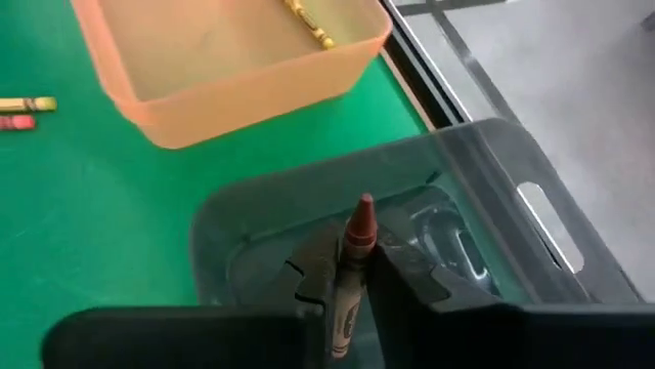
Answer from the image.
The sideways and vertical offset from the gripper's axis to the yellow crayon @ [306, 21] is 0.03 metres left and 0.08 metres up.
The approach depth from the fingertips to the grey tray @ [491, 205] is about 0.12 metres.
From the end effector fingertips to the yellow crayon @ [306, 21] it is 0.25 metres.
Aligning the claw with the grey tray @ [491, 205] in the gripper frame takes 0.11 metres right and 0.04 metres down.
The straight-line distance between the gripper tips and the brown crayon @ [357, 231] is 0.02 metres.
